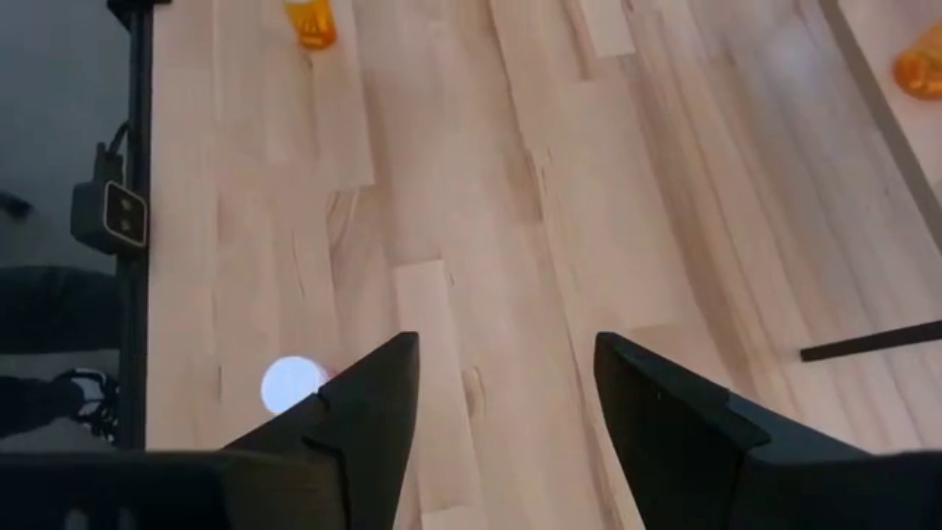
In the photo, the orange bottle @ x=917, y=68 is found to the right of the gripper.
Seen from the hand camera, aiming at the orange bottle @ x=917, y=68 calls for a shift up.
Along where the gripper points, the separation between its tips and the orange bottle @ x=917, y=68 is 0.213 metres.
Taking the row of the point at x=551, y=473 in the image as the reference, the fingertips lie above it.
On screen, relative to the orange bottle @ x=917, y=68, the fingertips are lower.
